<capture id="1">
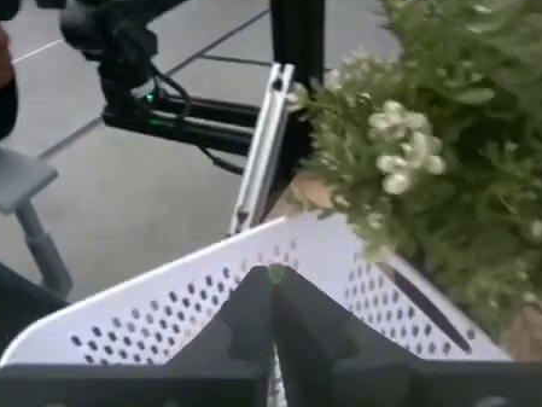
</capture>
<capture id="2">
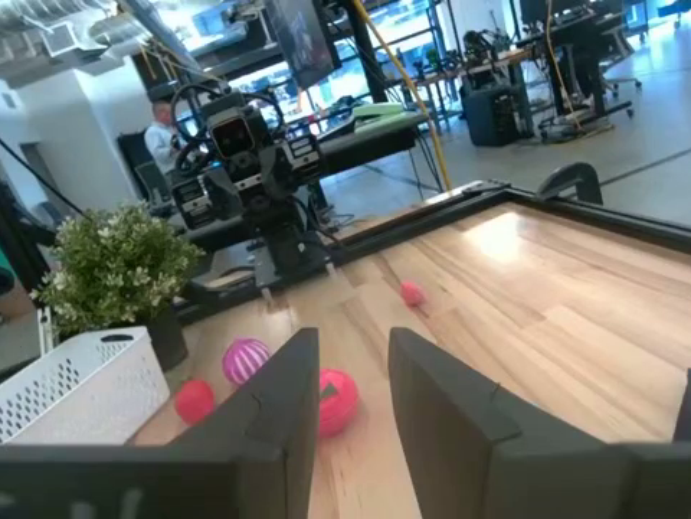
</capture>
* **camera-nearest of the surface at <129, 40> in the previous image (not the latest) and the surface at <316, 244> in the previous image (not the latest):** the surface at <316, 244> in the previous image (not the latest)
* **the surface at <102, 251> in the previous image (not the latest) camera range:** 130 cm
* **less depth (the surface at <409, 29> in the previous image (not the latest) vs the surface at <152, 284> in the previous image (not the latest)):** the surface at <409, 29> in the previous image (not the latest)
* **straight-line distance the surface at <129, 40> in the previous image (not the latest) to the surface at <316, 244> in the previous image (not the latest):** 35 cm
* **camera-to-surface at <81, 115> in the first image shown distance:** 205 cm
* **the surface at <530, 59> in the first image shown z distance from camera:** 14 cm
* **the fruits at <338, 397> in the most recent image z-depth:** 37 cm
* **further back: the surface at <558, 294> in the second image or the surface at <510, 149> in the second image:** the surface at <510, 149> in the second image
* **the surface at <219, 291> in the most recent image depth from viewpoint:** 74 cm
